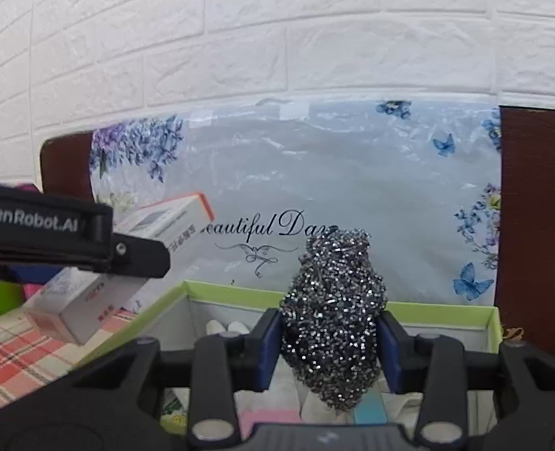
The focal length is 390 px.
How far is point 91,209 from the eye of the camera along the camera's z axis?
12.7 cm

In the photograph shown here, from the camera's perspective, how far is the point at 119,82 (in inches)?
18.31

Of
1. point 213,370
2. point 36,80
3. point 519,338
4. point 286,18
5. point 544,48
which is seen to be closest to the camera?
point 213,370

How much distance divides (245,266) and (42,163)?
1.353 ft

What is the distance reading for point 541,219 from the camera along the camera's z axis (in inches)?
11.17

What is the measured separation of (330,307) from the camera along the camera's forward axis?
0.430ft

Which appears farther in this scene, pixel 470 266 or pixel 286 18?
pixel 286 18

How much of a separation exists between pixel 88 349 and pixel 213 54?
371 mm

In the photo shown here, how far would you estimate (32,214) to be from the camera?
11.3 cm

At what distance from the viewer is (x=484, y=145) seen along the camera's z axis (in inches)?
11.45

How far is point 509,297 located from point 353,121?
220mm

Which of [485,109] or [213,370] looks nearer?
[213,370]

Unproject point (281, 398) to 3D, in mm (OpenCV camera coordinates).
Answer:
(0, 140, 294)

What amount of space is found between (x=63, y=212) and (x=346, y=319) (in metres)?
0.104

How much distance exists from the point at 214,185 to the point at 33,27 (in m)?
0.503

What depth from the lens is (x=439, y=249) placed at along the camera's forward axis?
1.077 ft

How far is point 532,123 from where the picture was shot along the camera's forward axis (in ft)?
0.888

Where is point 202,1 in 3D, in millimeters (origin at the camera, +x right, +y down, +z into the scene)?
(-94, -255, 390)

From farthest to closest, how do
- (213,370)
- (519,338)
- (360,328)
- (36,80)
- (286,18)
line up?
(36,80), (286,18), (519,338), (360,328), (213,370)

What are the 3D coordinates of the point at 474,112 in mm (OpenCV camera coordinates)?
(164, -97, 291)

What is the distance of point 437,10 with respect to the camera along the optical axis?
0.296 metres

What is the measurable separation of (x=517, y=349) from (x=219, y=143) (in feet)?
1.175

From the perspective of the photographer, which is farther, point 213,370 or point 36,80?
point 36,80
